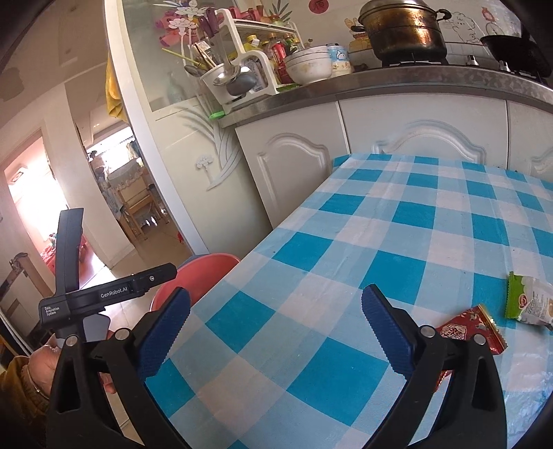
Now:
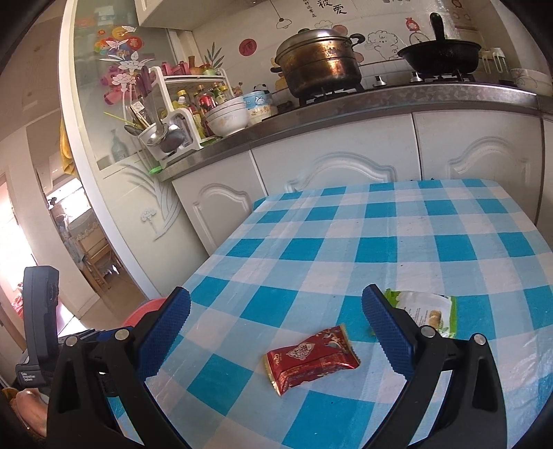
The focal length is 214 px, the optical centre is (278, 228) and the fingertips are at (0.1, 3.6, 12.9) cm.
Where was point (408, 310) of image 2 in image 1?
[536, 295]
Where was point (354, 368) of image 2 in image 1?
[499, 354]
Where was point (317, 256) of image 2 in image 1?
[434, 225]
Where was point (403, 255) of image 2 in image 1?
[513, 240]
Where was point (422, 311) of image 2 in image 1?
[545, 297]
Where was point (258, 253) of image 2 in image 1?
[362, 212]
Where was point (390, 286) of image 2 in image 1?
[510, 269]
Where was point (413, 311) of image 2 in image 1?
[539, 297]
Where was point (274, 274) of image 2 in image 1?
[392, 239]
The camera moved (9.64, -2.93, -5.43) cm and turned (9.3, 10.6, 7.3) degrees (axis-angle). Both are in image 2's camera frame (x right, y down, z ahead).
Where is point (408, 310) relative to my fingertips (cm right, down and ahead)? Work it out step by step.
Same point in image 1: (536, 295)
Lens distortion: too large to triangulate
Estimated depth ≈ 14.9 cm
Right of the camera ≈ 11.3 cm
Down from the camera ≈ 7.1 cm
From the fingertips = (right, down, depth) − fingertips = (11.3, 7.1, 14.9) − (0.1, 3.6, 12.9) = (11.2, 3.5, 2.0) cm
Between the fingers? no
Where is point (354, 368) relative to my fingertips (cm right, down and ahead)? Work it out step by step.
Same point in image 1: (499, 354)
Lens distortion: too large to triangulate
Estimated depth ≈ 13.5 cm
Right of the camera ≈ 6.1 cm
Down from the camera ≈ 11.2 cm
From the fingertips = (right, down, depth) − fingertips = (6.1, 11.2, 13.5) − (0.1, 3.6, 12.9) = (6.0, 7.6, 0.6) cm
Between the fingers? no
